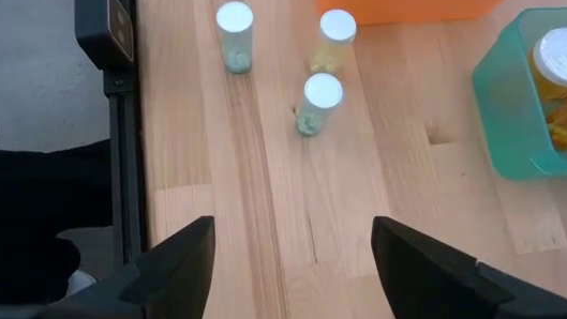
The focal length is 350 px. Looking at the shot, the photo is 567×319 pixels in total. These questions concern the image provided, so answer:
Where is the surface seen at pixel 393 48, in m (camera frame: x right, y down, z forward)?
(0.103, -0.104, 0.332)

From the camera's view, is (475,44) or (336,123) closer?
(336,123)

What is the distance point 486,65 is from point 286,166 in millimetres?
192

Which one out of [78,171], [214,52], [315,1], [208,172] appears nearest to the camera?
[208,172]

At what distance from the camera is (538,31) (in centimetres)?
28.2

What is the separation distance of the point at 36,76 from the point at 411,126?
1.246m

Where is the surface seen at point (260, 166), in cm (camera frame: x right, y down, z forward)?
(-1.9, 0.6, 28.9)

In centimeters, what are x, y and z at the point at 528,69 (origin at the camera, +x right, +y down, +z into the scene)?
(17.6, -6.5, 25.7)

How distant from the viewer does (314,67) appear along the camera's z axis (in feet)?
1.029

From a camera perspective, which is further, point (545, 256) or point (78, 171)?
point (78, 171)

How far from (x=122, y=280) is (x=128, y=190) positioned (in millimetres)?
232

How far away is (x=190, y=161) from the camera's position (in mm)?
285

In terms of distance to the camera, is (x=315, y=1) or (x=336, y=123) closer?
(x=336, y=123)

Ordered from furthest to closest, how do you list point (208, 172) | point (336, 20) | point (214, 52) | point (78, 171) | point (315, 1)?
point (78, 171) → point (315, 1) → point (214, 52) → point (208, 172) → point (336, 20)

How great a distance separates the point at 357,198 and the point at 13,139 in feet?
3.901

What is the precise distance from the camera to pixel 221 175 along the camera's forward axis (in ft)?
0.932

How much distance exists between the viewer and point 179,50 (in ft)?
1.031

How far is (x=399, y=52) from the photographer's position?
332 mm

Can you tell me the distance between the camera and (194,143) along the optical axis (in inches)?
11.42

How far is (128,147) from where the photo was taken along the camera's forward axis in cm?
28.3

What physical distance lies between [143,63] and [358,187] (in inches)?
8.62

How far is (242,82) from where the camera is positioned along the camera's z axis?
12.19 inches

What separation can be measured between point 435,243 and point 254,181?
0.682 feet
